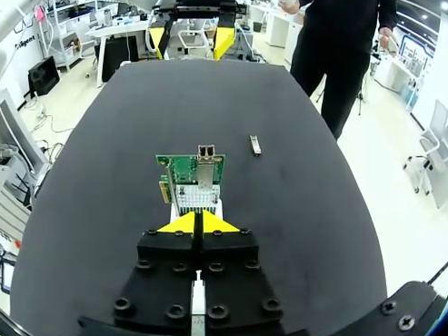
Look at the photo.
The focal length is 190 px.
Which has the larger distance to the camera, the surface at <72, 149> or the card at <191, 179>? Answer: surface at <72, 149>
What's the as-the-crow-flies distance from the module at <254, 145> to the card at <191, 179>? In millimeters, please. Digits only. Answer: 233
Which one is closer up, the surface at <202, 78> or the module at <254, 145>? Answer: module at <254, 145>
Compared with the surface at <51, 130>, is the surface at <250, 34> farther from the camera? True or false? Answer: True
